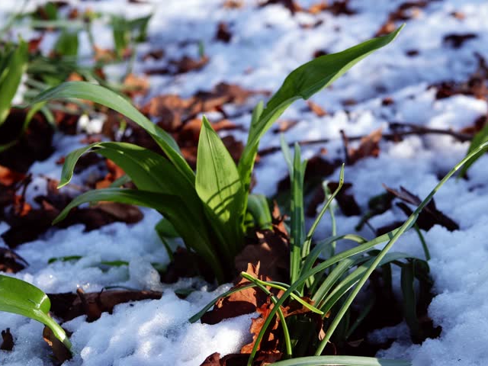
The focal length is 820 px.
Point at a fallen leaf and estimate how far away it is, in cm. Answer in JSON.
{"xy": [95, 302], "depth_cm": 39.5}
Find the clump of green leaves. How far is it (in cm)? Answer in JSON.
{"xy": [215, 174], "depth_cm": 38.2}
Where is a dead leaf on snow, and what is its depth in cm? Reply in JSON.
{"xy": [238, 300], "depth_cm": 37.1}
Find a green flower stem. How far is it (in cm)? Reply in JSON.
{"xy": [396, 238], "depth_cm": 33.8}
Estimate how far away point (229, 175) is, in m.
0.389
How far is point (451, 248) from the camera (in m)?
0.424
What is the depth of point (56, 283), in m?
0.428
